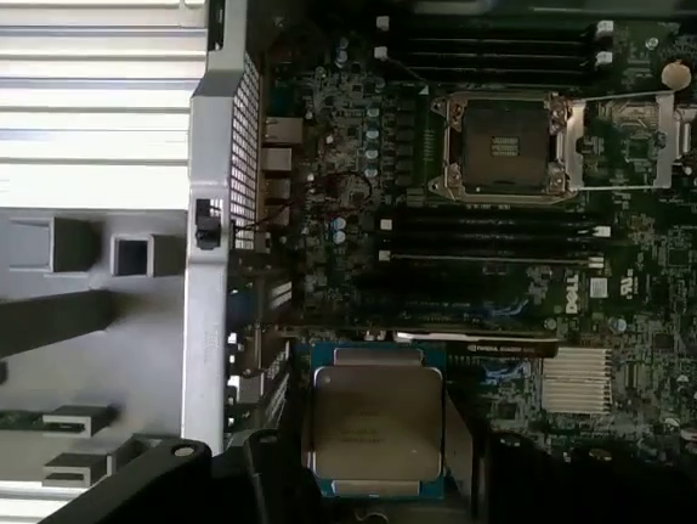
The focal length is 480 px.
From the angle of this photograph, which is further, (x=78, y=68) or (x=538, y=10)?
(x=78, y=68)

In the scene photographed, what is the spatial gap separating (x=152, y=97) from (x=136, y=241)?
0.12 m

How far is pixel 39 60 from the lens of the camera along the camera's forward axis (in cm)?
36.4

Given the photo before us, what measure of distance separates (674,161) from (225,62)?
0.30 metres

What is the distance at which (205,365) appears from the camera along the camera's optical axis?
18.6cm

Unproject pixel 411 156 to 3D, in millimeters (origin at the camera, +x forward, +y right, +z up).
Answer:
(331, 43, 73)

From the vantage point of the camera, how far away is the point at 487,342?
0.26m

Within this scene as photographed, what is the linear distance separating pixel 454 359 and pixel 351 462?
190 millimetres

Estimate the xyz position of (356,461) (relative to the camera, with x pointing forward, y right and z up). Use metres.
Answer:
(0.159, 0.003, -0.066)

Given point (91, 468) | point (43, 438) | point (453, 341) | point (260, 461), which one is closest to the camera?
point (260, 461)

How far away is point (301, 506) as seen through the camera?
3.32 inches

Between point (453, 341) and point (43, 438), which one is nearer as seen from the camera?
point (453, 341)

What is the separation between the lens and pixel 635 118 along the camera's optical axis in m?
0.33

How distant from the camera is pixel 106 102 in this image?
0.36 meters

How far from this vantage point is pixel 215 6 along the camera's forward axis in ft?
0.66

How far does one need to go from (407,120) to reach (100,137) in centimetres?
23.4

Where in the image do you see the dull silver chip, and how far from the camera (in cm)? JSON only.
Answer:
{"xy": [373, 418], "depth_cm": 15.9}

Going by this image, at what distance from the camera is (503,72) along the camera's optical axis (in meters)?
0.33
